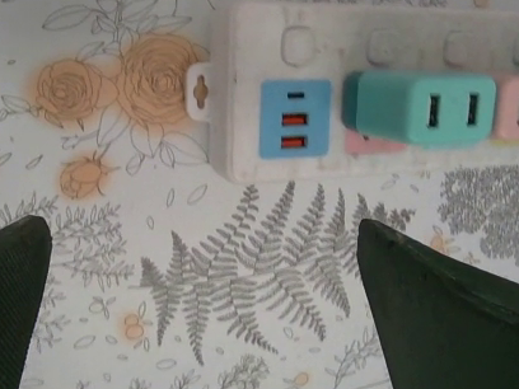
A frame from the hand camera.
The side of the image the socket strip must move toward to reach the teal plug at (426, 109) is the right.
In this shot, the vertical image direction of the socket strip with respect to the teal plug is up.
